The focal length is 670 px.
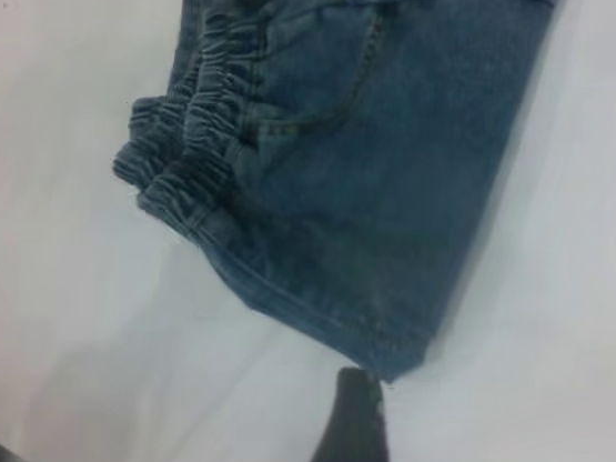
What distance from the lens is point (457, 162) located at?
38.3cm

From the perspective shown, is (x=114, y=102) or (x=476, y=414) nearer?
(x=476, y=414)

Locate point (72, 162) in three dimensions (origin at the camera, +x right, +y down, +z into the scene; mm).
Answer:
(-204, -59, 586)

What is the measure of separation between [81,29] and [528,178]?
0.399 m

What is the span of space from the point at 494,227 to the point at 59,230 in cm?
38.4

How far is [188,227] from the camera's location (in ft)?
1.484

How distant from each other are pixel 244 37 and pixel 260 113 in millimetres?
53

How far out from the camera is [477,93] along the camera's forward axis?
37.5 centimetres

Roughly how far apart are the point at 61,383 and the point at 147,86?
10.67 inches

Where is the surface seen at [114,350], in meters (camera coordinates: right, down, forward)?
(-0.160, 0.099, 0.560)

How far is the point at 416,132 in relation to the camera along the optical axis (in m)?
0.392

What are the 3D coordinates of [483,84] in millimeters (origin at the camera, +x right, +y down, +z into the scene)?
(96, -80, 373)

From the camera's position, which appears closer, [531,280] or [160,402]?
[531,280]

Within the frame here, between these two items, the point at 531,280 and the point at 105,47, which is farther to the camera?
the point at 105,47

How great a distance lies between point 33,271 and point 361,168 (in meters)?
0.356

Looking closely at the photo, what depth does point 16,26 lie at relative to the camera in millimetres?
627

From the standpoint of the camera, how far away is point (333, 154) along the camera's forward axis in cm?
42.0

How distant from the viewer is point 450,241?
1.268 ft

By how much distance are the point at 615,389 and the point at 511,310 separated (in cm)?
6.6

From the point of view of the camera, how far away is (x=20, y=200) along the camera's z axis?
2.050 ft

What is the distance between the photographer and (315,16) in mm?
430
